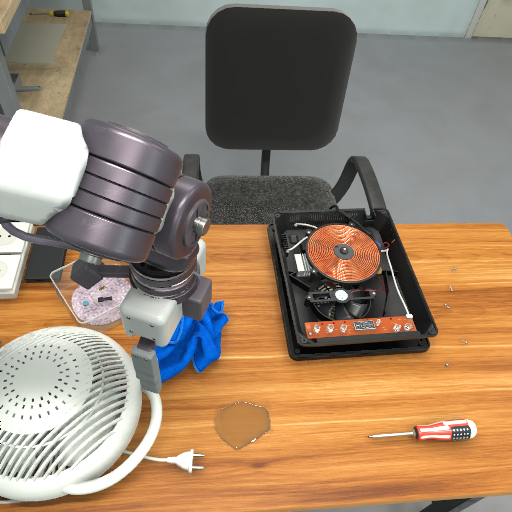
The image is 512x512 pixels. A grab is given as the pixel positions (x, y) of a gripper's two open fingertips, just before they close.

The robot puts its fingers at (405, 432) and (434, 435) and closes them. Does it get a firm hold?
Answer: No

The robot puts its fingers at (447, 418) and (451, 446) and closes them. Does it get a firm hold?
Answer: Yes

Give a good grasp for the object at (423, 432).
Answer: [[417, 421], [423, 447]]

